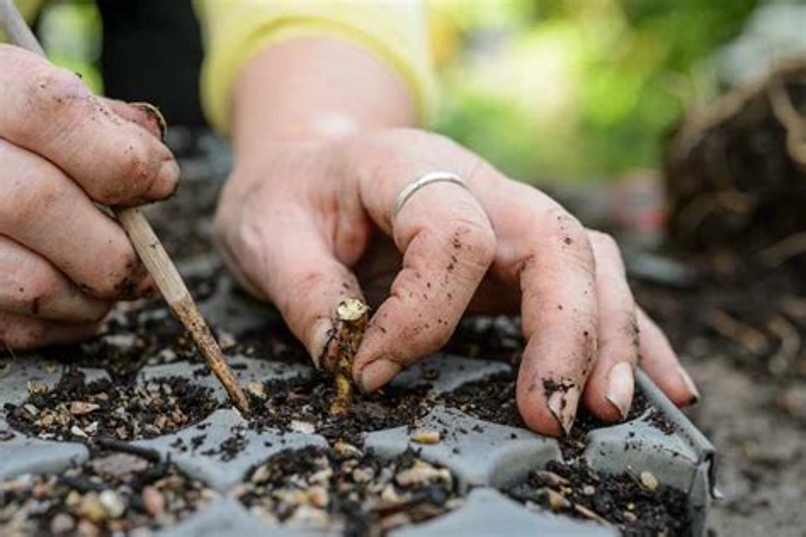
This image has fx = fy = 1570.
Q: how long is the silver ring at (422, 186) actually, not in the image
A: 19 mm
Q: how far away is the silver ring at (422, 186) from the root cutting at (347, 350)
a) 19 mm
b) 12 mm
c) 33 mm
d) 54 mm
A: d
